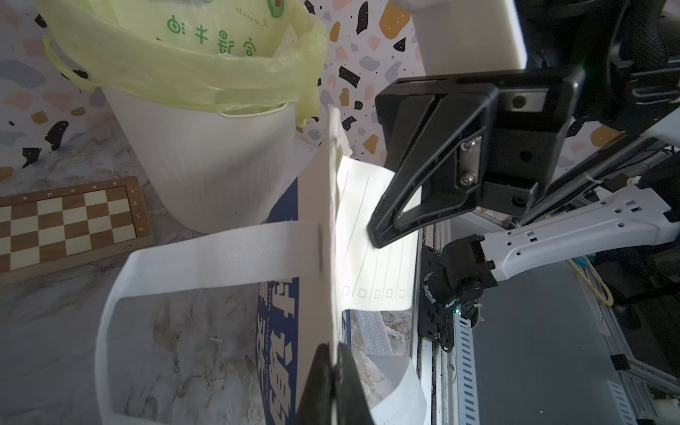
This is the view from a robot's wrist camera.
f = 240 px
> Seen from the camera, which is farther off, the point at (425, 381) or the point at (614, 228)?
point at (425, 381)
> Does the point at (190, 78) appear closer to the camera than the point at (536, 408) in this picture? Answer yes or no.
Yes
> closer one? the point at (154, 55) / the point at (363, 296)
point at (363, 296)
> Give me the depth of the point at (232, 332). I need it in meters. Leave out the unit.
0.358
